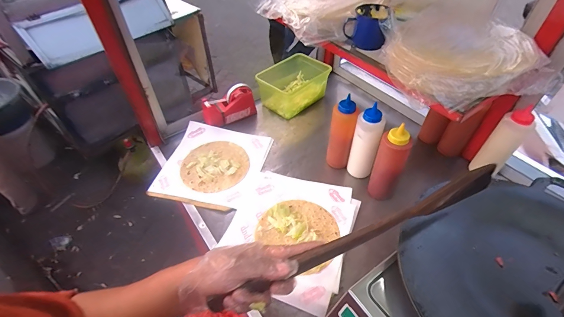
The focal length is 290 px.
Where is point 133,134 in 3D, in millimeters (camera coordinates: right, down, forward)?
(-992, -158, 1951)

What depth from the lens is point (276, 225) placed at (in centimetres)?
65.0

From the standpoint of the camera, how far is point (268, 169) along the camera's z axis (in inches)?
30.60

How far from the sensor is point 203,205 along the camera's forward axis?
70.3 cm

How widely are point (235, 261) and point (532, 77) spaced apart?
23.41 inches

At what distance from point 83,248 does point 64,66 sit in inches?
42.81

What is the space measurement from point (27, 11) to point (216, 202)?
4.991ft

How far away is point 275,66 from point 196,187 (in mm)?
489

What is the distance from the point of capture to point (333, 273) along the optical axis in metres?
0.57

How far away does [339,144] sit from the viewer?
728 mm

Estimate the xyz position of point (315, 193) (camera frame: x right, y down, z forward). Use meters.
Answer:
(0.082, 0.086, 0.713)

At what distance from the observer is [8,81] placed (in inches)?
75.00

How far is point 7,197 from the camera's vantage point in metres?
1.77

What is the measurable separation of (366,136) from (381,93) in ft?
1.49

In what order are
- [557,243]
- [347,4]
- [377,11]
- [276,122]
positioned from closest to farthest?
[557,243], [377,11], [347,4], [276,122]

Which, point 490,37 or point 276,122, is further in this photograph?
point 276,122

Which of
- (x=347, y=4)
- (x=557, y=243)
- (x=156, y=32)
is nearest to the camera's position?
(x=557, y=243)

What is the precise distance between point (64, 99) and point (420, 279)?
192.6cm

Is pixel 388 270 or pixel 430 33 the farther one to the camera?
pixel 430 33

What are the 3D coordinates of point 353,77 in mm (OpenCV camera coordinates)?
(266, -300, 1082)

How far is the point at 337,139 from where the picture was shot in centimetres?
71.7

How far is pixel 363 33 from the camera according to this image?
0.61m

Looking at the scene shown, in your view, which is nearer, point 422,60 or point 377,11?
point 422,60
